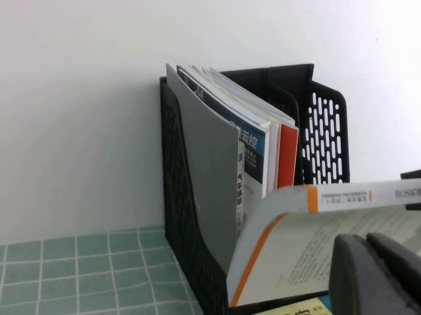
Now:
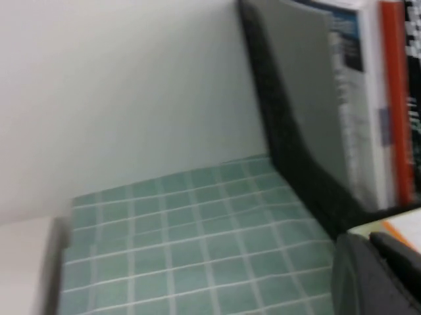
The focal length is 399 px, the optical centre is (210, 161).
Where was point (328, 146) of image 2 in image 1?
[221, 237]
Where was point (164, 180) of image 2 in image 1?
[49, 241]
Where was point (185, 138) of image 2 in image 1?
[81, 200]
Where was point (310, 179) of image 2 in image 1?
[199, 263]
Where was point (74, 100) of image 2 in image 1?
out of view
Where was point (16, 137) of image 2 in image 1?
out of view
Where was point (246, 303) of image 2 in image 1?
out of view
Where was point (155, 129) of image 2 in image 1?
[51, 187]
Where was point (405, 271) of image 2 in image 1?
on the gripper
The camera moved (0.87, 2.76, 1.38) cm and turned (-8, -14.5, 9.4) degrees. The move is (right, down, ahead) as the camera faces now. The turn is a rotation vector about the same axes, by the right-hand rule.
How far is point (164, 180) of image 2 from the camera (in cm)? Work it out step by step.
Same point in image 1: (49, 241)
Lens distortion: small
Corrected for the turn = (49, 241) rotated by (8, 14.5, -9.4) degrees = (169, 196)
Disparity in y = 196 - 180 = 16 px
Pixels from centre = 196 - 161 = 35 px
Depth = (focal length × move down - pixels from centre × move ahead) / disparity = (399 × 2.76 - 35 × 1.38) / 16 = (1101.24 - 48.3) / 16 = 1052.94 / 16 = 65.8 cm
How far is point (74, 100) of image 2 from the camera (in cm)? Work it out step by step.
Same point in image 1: out of view, so can't triangulate
Estimated depth ≈ 57.4 cm
